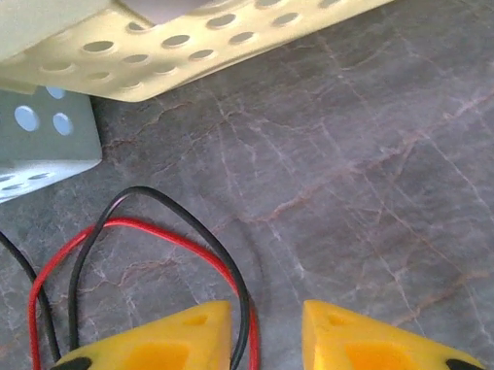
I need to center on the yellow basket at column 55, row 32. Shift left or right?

left

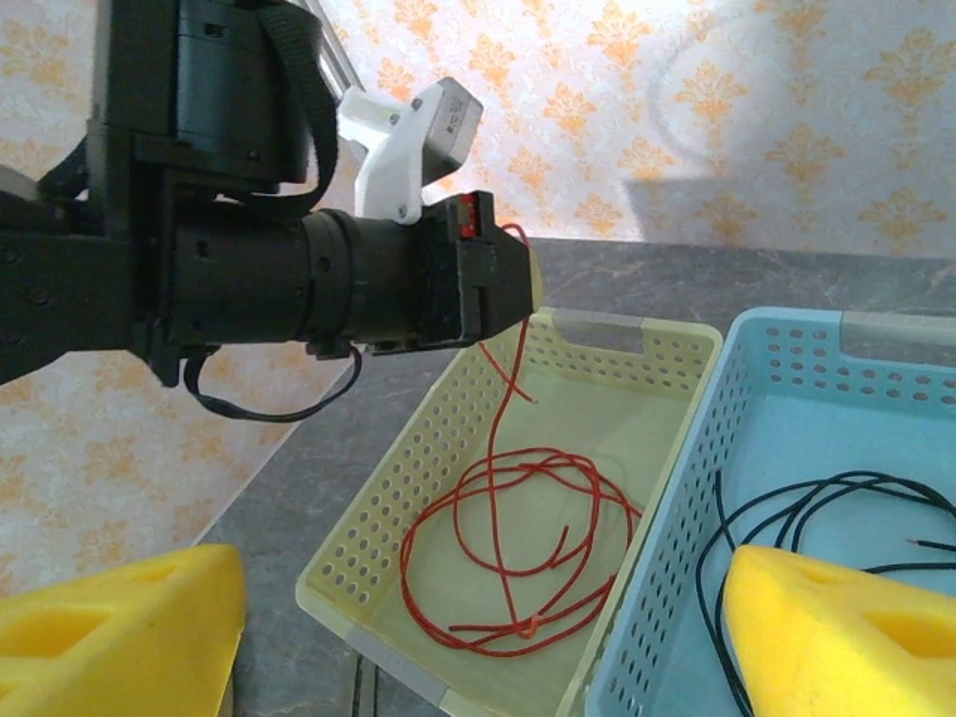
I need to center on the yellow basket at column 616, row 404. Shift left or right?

right

